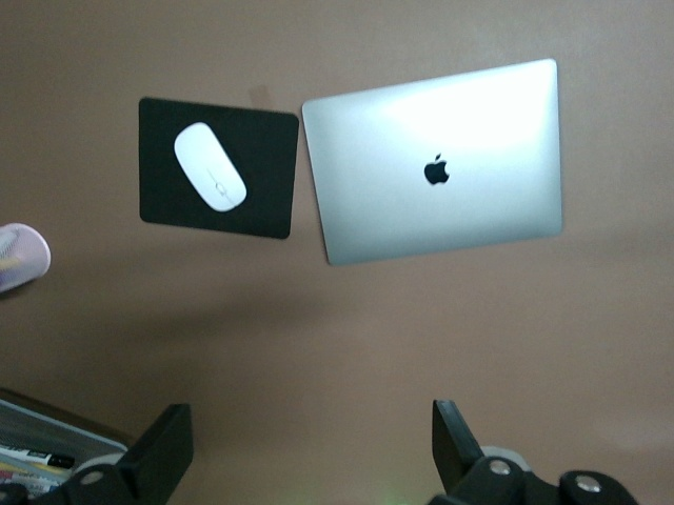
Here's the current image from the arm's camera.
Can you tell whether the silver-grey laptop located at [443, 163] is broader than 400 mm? no
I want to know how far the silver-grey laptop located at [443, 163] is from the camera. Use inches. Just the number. 19.9
